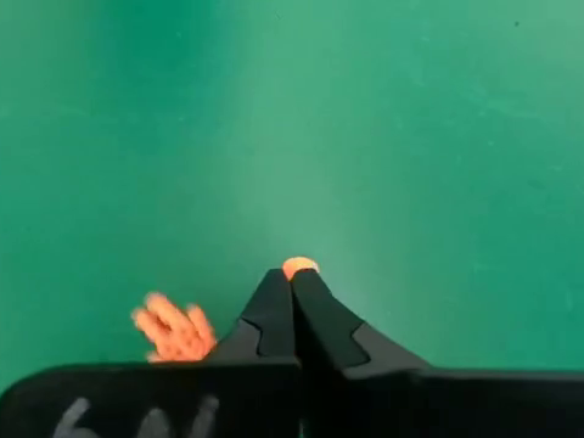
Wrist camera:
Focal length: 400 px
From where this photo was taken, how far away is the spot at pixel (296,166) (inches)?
Close to 4.8 in.
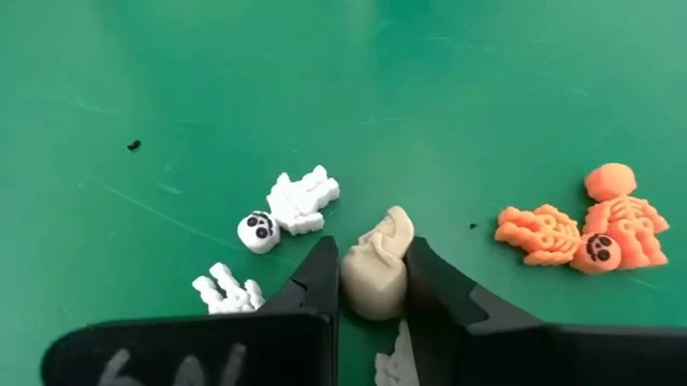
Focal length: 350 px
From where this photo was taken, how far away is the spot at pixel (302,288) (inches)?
Close to 2.8 in.
